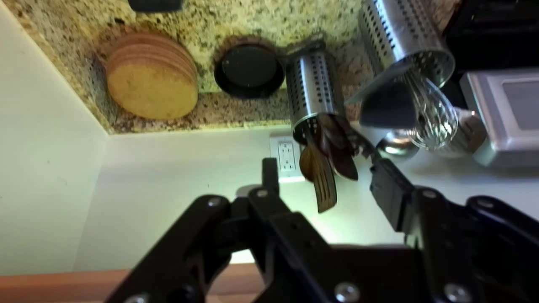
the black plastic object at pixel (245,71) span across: 160 millimetres.
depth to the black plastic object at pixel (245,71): 711 millimetres.
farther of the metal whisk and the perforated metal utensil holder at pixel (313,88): The perforated metal utensil holder.
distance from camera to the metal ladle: 558 millimetres.
